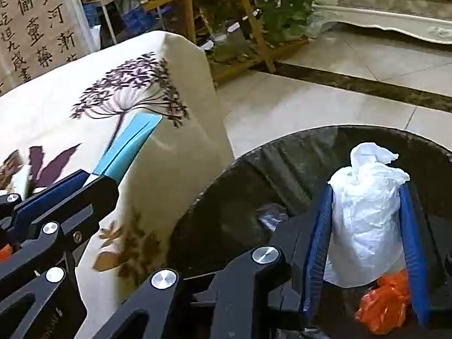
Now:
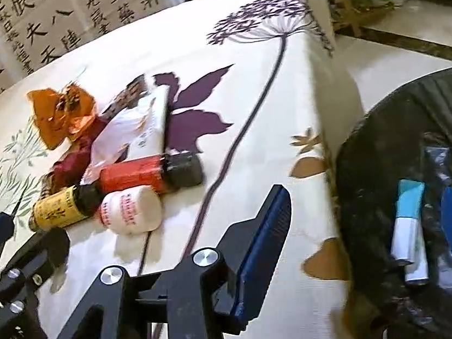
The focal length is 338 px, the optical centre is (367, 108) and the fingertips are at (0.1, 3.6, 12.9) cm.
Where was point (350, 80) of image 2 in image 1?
[212, 139]
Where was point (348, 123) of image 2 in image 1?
[193, 192]
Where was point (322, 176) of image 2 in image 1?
[117, 270]
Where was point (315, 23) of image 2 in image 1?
[166, 91]
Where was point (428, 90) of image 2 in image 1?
[270, 159]
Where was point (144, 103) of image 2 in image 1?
[13, 181]
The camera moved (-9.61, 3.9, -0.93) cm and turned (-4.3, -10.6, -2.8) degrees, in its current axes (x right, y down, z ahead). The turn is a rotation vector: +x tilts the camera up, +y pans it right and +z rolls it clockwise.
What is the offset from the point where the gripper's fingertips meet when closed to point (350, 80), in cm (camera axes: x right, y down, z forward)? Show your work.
Same point in image 1: (212, 139)
Lens distortion: too large to triangulate
Depth ≈ 38.4 cm
Right of the camera = (x - centre x) * depth / focal length = (350 - 367) * 38.4 / 338 = -1.9 cm
Down from the camera = (y - centre y) * depth / focal length = (80 - 108) * 38.4 / 338 = -3.2 cm
Offset = (right, down, depth) - fingertips = (-1.9, -3.2, 38.4) - (0.1, 3.6, 12.9) = (-2.0, -6.8, 25.5) cm
If I closed now, would that point be between the fingertips? no
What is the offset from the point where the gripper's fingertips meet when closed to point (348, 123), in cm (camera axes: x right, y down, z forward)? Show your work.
Same point in image 1: (193, 192)
Lens distortion: too large to triangulate
Depth ≈ 32.0 cm
Right of the camera = (x - centre x) * depth / focal length = (348 - 367) * 32.0 / 338 = -1.8 cm
Down from the camera = (y - centre y) * depth / focal length = (123 - 108) * 32.0 / 338 = 1.4 cm
Offset = (right, down, depth) - fingertips = (-1.8, 1.4, 32.0) - (0.1, 3.6, 12.9) = (-1.9, -2.2, 19.1) cm
If I closed now, would that point be between the fingertips? no
